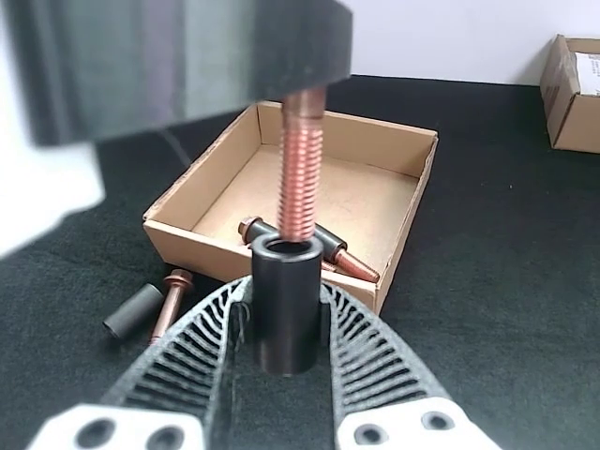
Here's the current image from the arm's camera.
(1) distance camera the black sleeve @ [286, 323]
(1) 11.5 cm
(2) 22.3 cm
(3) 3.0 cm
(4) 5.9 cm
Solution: 1
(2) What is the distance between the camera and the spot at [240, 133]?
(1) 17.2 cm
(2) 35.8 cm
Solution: 2
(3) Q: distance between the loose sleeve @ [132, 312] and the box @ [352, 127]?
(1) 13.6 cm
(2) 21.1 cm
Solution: 2
